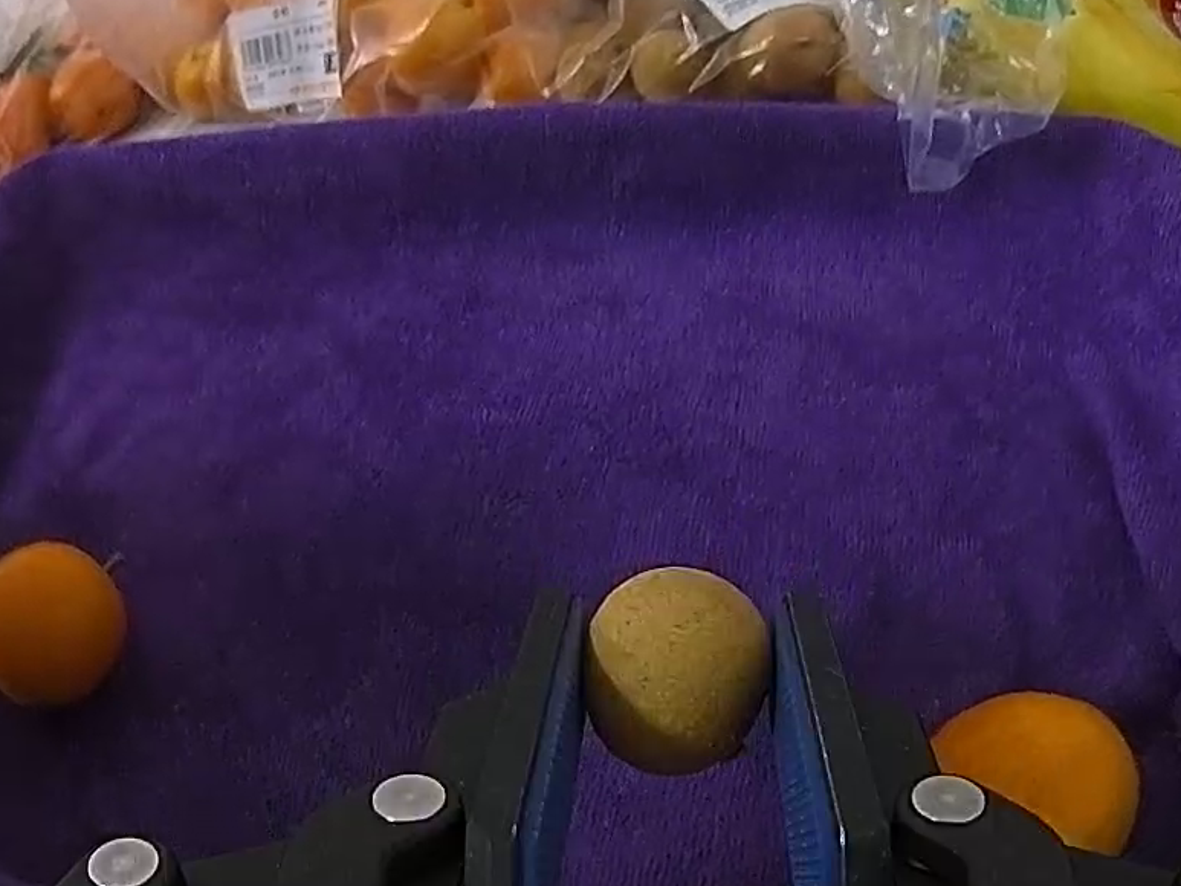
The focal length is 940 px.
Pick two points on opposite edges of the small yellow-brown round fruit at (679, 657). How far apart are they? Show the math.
Actual span ≈ 2.6 cm
Edges: (679, 567), (679, 775)
Span in the image = 775 - 567 = 208 px
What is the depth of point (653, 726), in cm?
10.4
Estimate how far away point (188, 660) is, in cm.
16.3
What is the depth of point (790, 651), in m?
0.105
